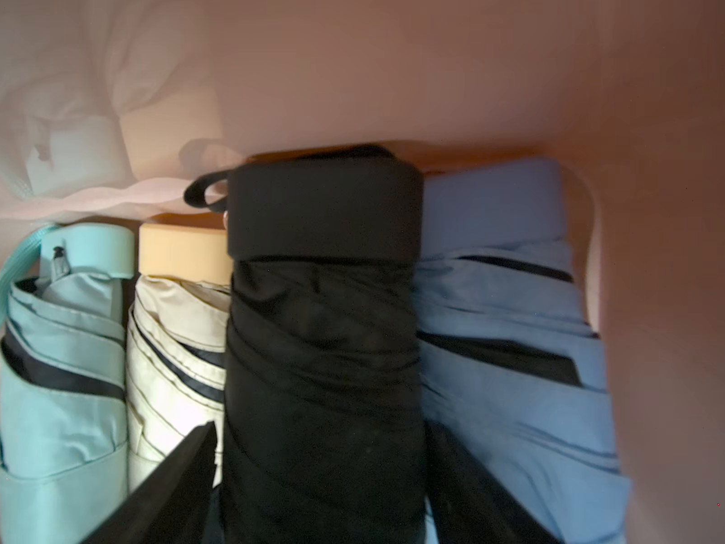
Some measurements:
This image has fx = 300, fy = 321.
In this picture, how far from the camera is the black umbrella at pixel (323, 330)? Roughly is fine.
I'd estimate 8 cm.
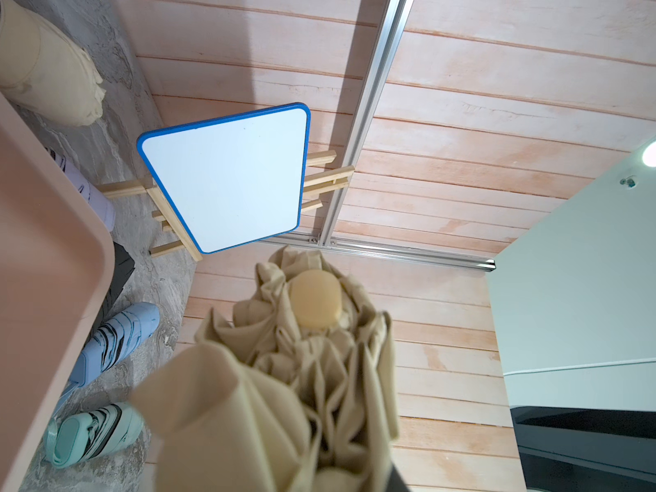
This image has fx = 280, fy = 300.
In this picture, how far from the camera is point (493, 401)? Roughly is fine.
I'd estimate 80 cm.
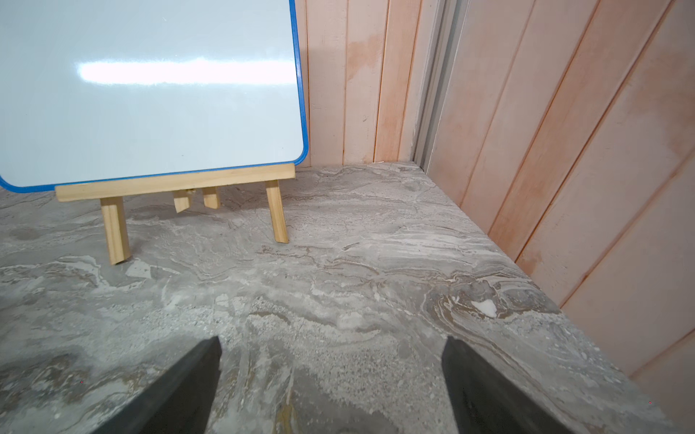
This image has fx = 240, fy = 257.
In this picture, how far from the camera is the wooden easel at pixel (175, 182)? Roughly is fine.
I'd estimate 24 cm.
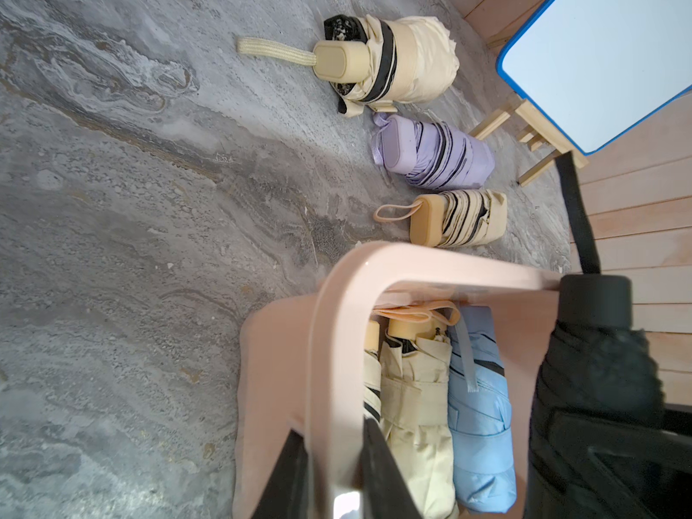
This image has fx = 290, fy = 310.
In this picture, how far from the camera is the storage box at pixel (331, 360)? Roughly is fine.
I'd estimate 7 cm.
